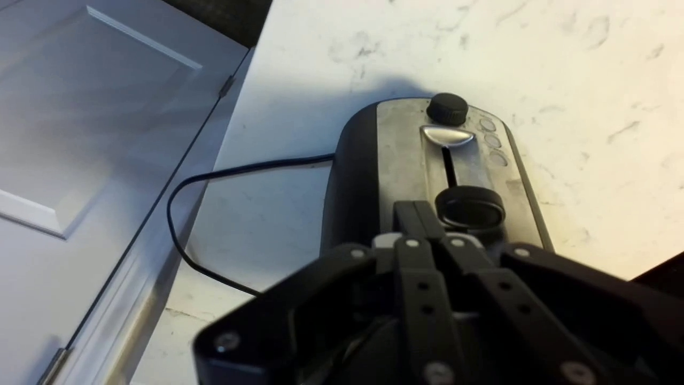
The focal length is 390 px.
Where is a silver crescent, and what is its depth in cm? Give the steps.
Position in the image: (449, 136)
Endpoints: (422, 133), (469, 141)
Span in the image = √((469 - 422)² + (141 - 133)²) = 48 px
True span ≈ 3.5 cm
Depth = focal length · true span / span in the image = 390 · 3.5 / 48 = 28.4 cm
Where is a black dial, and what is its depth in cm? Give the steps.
Position in the image: (448, 109)
Endpoints: (429, 105), (467, 113)
Span in the image = √((467 - 429)² + (113 - 105)²) = 39 px
True span ≈ 2.8 cm
Depth = focal length · true span / span in the image = 390 · 2.8 / 39 = 28.0 cm
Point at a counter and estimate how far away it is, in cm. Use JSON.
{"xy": [614, 133], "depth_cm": 34.3}
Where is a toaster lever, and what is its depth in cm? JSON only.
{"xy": [470, 206], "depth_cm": 22.1}
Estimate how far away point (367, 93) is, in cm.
32.9
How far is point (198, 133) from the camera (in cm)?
91.9
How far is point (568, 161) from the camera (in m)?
0.368
